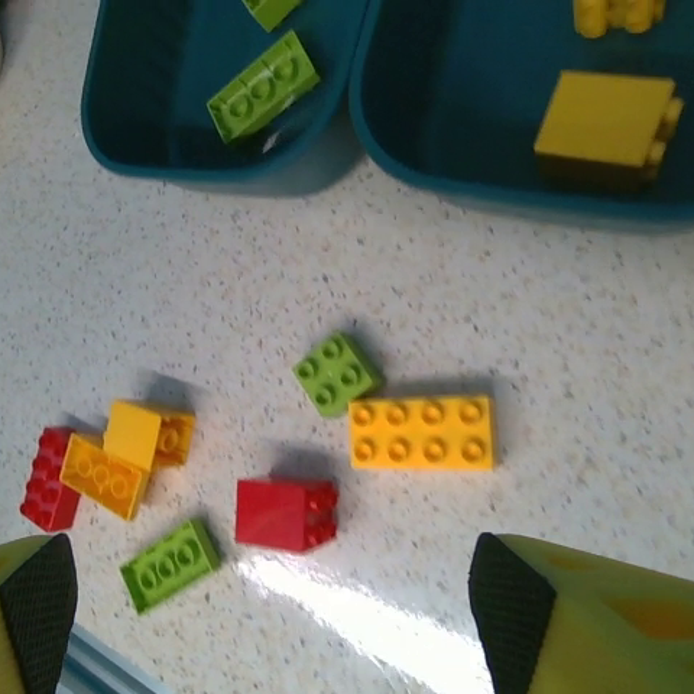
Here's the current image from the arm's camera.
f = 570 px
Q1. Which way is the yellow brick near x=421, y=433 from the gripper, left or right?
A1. Right.

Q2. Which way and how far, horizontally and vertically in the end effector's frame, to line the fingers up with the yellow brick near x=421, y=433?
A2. Right: 6.8 cm, then down: 7.0 cm.

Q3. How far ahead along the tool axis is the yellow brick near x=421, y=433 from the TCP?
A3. About 14.1 cm.

